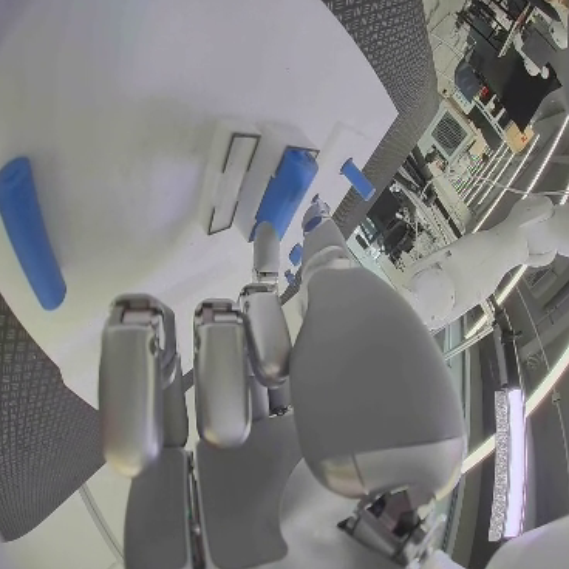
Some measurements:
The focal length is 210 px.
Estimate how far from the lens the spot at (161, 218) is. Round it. 11 centimeters
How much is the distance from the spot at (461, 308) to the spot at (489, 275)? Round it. 8 centimeters
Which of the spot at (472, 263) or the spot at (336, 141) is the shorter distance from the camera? the spot at (336, 141)
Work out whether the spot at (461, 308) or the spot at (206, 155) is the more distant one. the spot at (461, 308)
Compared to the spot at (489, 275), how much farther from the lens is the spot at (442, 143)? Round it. 163 centimeters
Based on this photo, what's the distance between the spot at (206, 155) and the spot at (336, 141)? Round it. 13 centimeters
